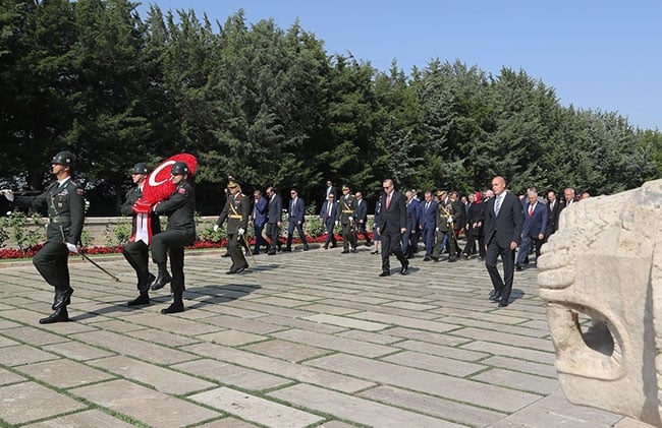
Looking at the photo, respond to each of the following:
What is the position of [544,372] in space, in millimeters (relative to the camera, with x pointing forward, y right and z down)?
(4898, 1703, 1268)

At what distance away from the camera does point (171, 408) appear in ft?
13.0

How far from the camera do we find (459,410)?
156 inches

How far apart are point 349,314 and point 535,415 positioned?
3.65 m

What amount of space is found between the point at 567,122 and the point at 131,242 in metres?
47.3

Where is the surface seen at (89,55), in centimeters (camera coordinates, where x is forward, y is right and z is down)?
(2594, -1022, -671)

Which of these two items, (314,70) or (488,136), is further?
(488,136)

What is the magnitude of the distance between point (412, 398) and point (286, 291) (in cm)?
518

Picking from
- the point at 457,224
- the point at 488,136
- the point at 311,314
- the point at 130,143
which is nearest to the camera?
the point at 311,314

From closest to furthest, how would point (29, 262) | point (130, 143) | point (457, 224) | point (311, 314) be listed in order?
point (311, 314) < point (29, 262) < point (457, 224) < point (130, 143)

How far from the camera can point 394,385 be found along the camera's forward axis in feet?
14.8

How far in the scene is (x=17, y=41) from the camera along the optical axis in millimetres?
23469

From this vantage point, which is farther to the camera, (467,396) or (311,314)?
(311,314)

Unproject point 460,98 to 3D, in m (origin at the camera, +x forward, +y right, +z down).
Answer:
(39.72, 8.40, -7.51)

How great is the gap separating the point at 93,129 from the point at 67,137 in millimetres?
1134

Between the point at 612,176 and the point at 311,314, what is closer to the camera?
the point at 311,314

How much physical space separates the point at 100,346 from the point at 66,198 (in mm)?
2043

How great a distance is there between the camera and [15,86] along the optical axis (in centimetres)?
2294

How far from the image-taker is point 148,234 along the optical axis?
818 cm

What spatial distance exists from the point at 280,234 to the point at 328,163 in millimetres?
13112

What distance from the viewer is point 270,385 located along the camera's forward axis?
4480 mm

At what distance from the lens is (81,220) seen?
6.84 meters

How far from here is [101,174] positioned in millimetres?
26312
